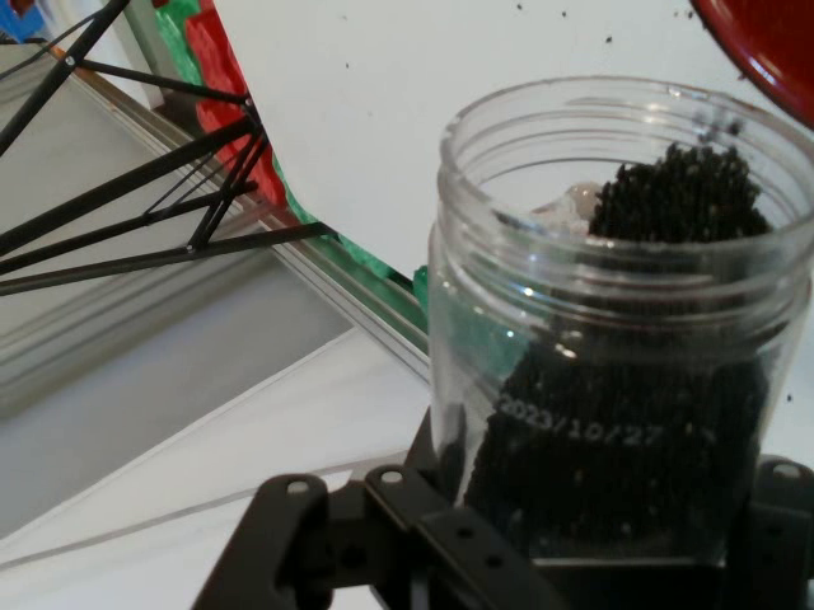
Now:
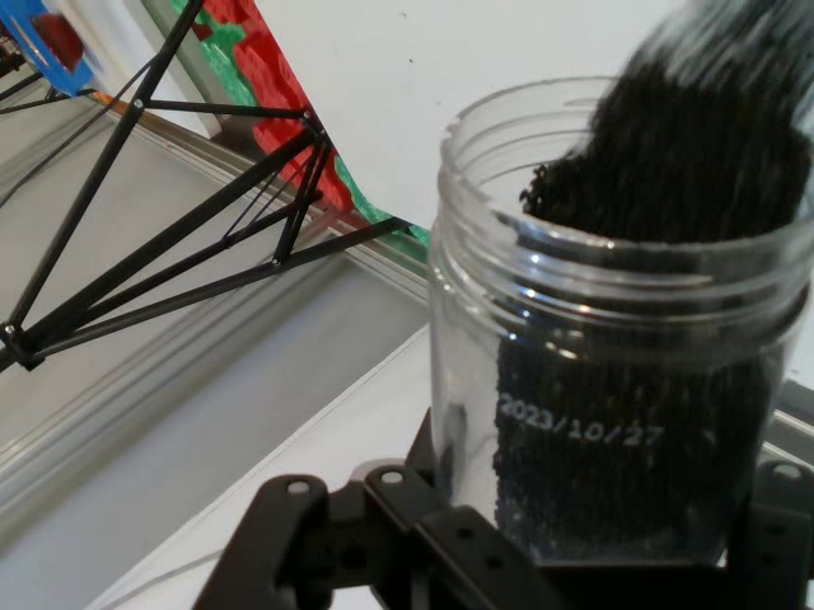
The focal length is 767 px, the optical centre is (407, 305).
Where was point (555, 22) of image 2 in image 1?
[490, 56]
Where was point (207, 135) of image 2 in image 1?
[148, 105]
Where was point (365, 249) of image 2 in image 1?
[292, 249]
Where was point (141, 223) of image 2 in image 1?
[68, 183]
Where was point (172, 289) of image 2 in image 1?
[83, 258]
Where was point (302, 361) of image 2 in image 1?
[207, 354]
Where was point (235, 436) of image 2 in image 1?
[123, 423]
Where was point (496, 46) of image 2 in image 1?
[432, 69]
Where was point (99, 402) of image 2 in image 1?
out of view
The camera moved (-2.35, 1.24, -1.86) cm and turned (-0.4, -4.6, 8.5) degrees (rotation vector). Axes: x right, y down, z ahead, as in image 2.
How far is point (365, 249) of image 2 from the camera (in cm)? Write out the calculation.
In image 1: (292, 249)
Lens distortion: small
Without the rotation = (292, 249) rotated by (0.4, 4.6, -8.5) degrees = (347, 257)
Parallax in x = 347 - 365 = -18 px
Pixels from centre = 347 - 407 = -60 px
Depth = (focal length · move right - pixels from centre · move ahead) / parallax = (767 · (-2.35) - (-60) · (-1.86)) / (-18) = (-1802.45 - 111.6) / (-18) = -1914.05 / (-18) = 106.3 cm
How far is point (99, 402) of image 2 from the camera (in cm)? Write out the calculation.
In image 1: out of view, so can't triangulate
Depth by eye ≈ 105.8 cm
